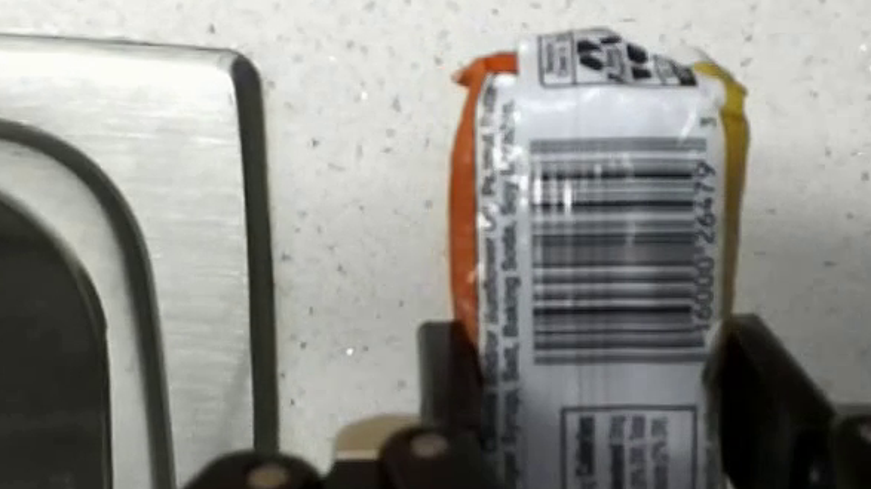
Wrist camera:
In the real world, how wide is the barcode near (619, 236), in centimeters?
2.6 cm
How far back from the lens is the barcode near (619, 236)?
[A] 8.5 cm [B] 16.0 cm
B
